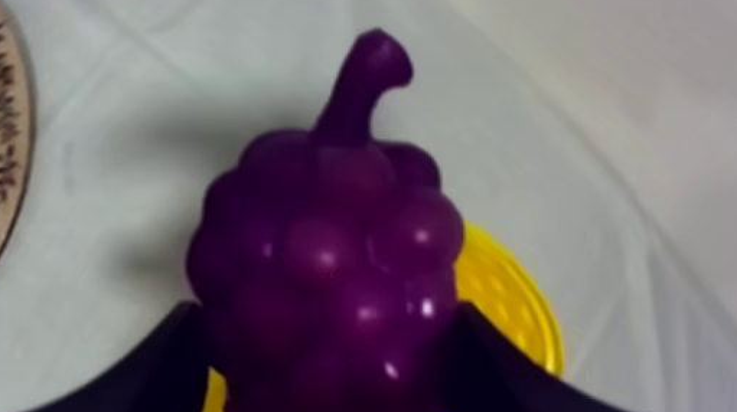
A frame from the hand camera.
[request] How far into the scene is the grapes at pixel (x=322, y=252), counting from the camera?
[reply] 113 mm.
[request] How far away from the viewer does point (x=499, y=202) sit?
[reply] 440 mm.
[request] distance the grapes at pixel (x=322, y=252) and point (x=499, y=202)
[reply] 346 mm.
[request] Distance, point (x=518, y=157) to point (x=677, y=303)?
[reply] 237 mm.
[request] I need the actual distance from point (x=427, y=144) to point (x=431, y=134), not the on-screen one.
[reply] 9 mm.
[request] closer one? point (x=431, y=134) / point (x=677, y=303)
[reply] Point (x=431, y=134).
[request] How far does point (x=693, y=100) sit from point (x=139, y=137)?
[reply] 410 mm.
